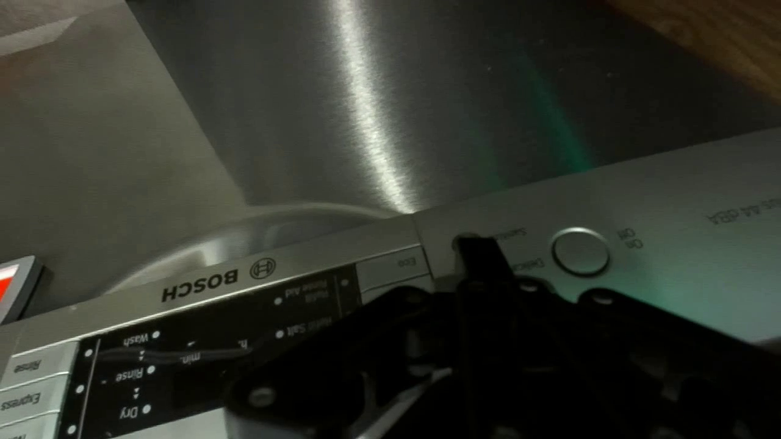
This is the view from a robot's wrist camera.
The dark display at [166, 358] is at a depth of 17.5cm.
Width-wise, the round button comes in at 1.9cm.
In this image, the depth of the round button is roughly 17.0cm.
